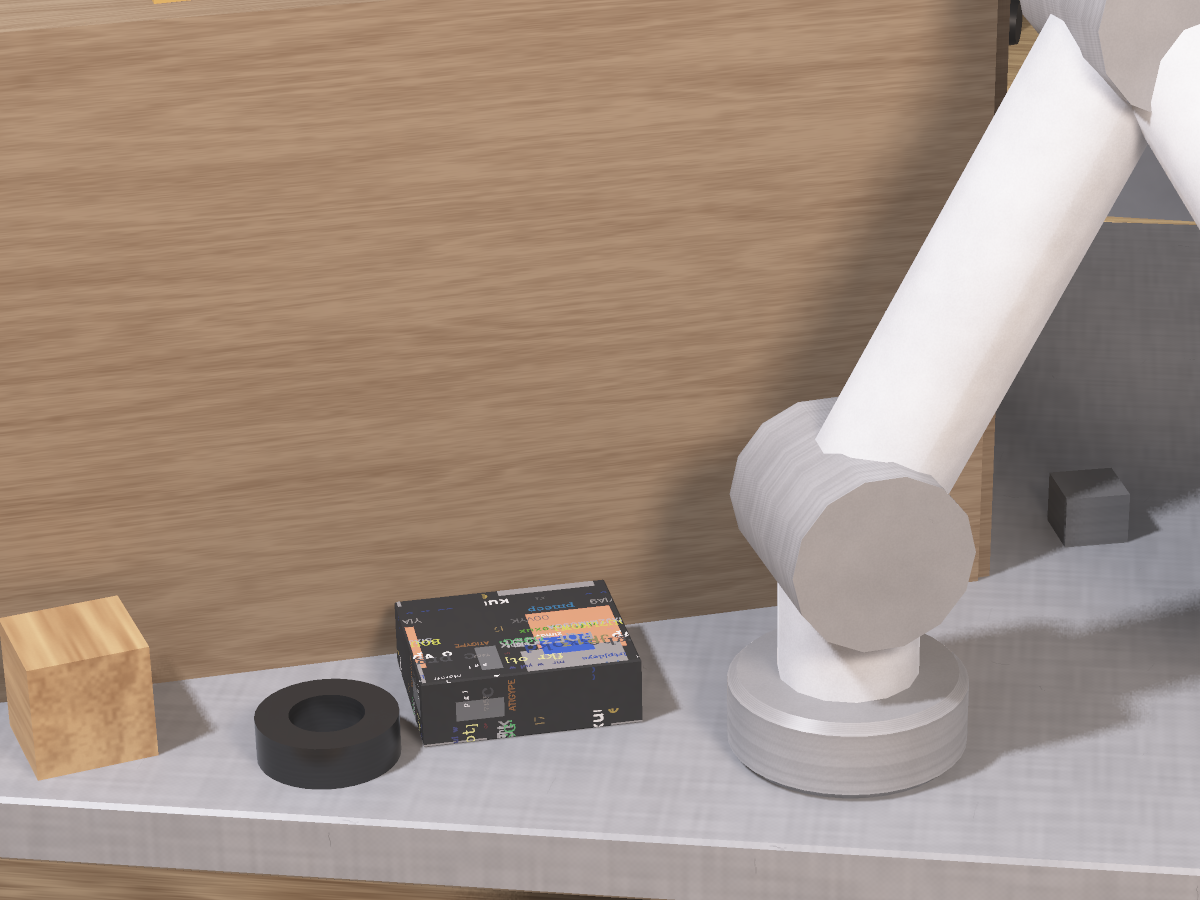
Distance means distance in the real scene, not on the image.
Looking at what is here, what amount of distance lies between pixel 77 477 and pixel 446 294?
6.86 inches

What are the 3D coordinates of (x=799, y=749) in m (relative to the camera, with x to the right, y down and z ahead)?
(0.081, 0.121, 1.277)

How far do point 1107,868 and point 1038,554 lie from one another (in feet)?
0.902

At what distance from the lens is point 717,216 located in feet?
4.455

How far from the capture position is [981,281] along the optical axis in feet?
4.030

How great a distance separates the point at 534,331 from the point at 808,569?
190mm

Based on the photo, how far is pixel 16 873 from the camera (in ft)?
8.951

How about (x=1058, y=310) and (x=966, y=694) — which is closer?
(x=966, y=694)

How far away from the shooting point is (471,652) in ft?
4.400

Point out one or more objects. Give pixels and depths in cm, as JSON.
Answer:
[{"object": "block", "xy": [1088, 507], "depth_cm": 148.5}]

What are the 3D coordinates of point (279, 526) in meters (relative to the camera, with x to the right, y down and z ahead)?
(-0.139, 0.033, 1.369)

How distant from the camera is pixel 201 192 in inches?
51.19

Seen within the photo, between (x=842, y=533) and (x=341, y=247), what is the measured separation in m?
0.250

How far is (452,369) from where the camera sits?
135.8 cm

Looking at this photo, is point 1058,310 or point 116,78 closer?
point 116,78

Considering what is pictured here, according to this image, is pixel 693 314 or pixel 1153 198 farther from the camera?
pixel 1153 198

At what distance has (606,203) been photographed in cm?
134.4

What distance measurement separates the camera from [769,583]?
1.436m
